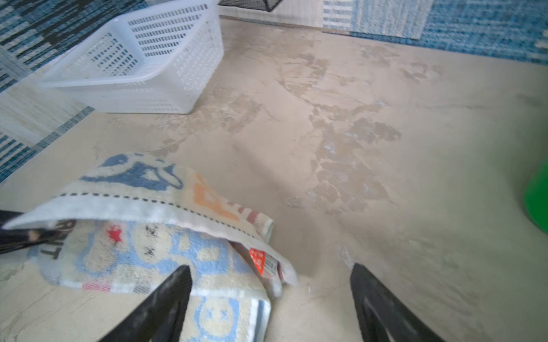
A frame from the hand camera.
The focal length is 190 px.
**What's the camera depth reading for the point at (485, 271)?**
approx. 7 inches

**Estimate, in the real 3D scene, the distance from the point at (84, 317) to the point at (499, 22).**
approx. 26 inches

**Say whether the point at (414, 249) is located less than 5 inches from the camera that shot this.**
no

